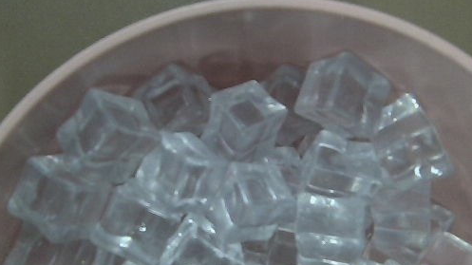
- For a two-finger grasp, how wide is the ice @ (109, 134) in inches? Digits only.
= 1.1
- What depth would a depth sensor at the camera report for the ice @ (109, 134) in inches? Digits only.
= 5.6
